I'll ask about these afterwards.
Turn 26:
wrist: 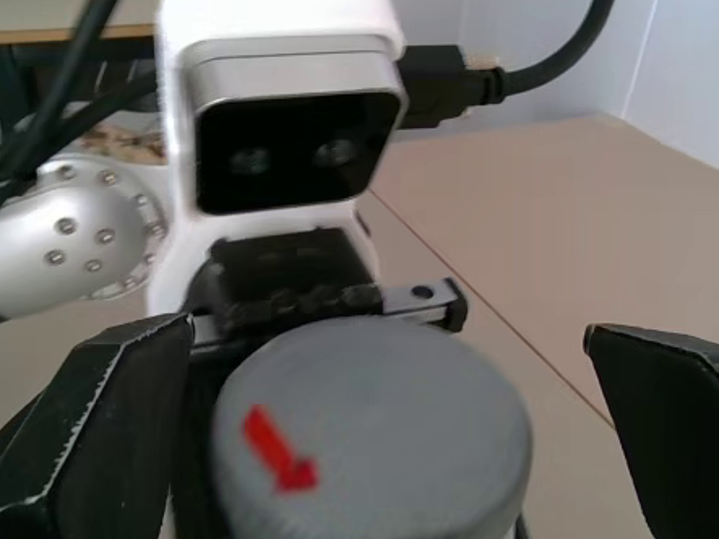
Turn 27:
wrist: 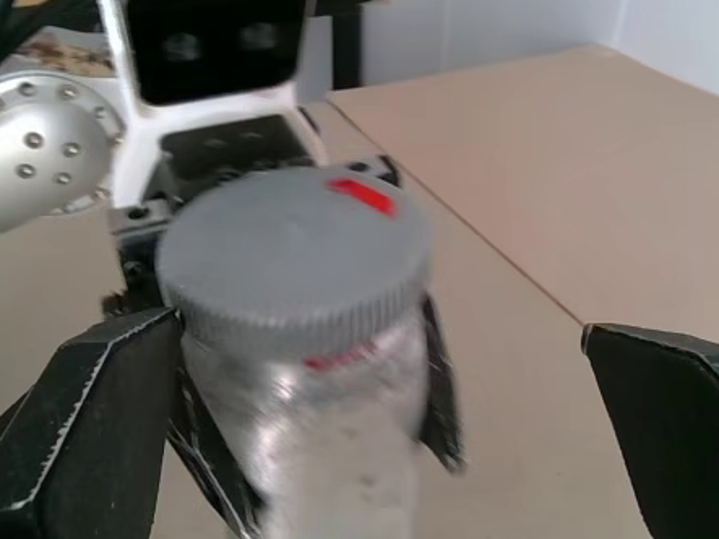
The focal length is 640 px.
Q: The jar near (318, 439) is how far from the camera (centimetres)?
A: 11.3 cm
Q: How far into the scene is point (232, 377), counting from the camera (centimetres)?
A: 10.7 cm
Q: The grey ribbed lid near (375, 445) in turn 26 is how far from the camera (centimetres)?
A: 9.0 cm
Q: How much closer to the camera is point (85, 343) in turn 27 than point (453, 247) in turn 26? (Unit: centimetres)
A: 48.0 cm
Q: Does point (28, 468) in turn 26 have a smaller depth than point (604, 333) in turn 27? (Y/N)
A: Y
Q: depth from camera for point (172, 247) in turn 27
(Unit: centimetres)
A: 11.7 cm
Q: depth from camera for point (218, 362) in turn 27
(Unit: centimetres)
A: 10.7 cm
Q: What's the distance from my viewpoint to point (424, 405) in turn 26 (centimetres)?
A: 9.7 cm
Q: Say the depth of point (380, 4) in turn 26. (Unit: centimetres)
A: 12.5 cm
